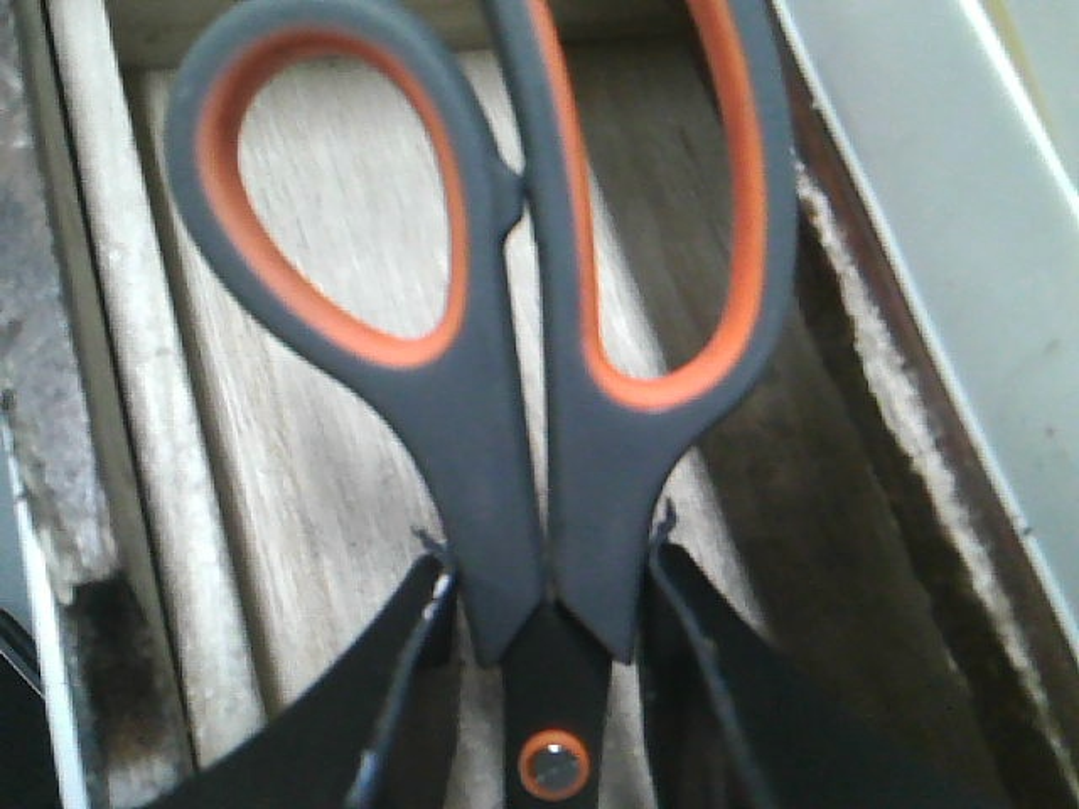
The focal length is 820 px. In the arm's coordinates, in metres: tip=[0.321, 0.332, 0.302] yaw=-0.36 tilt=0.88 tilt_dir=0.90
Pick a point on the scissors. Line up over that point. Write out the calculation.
Scissors: pixel (557, 597)
Going straight down, the gripper lands at: (550, 611)
Offset right in the picture: about -0.006 m
Offset up in the picture: about -0.002 m
Picture right, in the arm's axes = (cos(yaw), sin(yaw)) = (cos(-0.36), sin(-0.36)) = (0.936, -0.352)
Picture up, in the arm's axes = (-sin(yaw), cos(yaw)) = (0.352, 0.936)
Move = offset right * picture right + offset up * picture up = -0.006 * (0.936, -0.352) + (-0.002) * (0.352, 0.936) = (-0.006, 0.000) m
New position = tip + move = (0.321, 0.332) + (-0.006, 0.000) = (0.315, 0.332) m
Length of the move = sqrt((-0.006)^2 + 0.000^2) = 0.006 m
Lined up before moving (within 0.02 m)? 0.006 < 0.02, so yes
